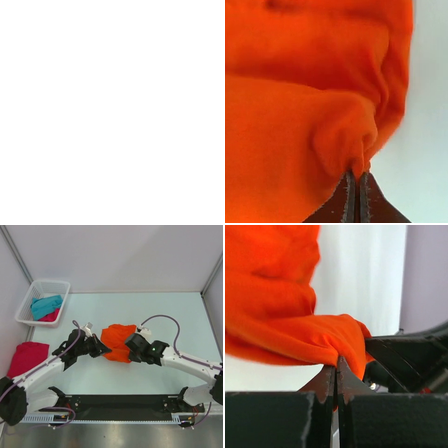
* **farther of the point at (353, 188) and the orange cloth at (259, 126):** The orange cloth at (259, 126).
* **farther from camera (the point at (350, 51) vs the point at (249, 211)):** The point at (350, 51).
* **additional distance the point at (430, 117) beyond the point at (305, 200):** 0.09 m.
* **camera-to-point at (280, 97) distance:** 0.17 m.
* **the point at (445, 199) distance to camera:** 0.26 m.
